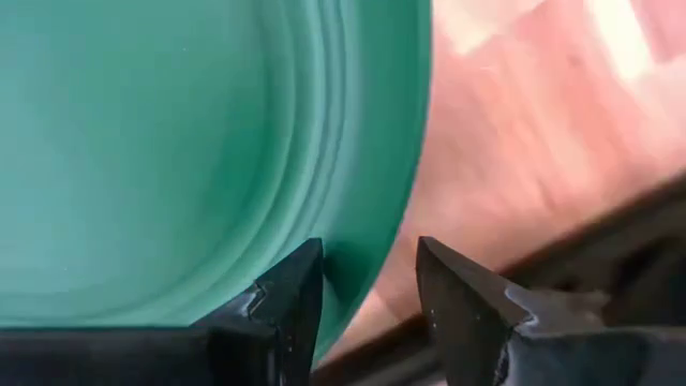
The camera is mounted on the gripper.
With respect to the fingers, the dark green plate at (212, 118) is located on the left.
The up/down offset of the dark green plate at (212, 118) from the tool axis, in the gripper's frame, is 3.7 cm up.
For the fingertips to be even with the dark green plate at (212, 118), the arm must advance 3.3 cm.
